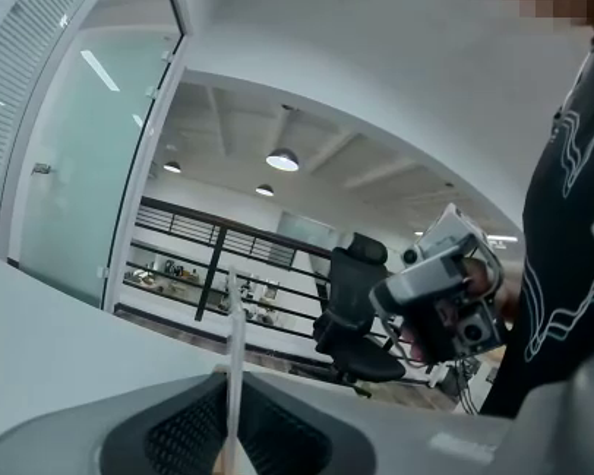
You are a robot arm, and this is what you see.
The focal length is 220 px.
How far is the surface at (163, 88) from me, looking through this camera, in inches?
The surface at (163, 88) sits about 50.4in away.
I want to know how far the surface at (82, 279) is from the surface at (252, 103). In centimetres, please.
Just about 411.8cm.
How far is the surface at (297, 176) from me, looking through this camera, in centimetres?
The camera is 616.2cm from the surface at (297, 176).
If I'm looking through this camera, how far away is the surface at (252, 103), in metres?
Maybe 3.933m.
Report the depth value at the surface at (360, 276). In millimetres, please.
Roughly 1608mm.
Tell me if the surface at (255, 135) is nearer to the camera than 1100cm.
Yes.
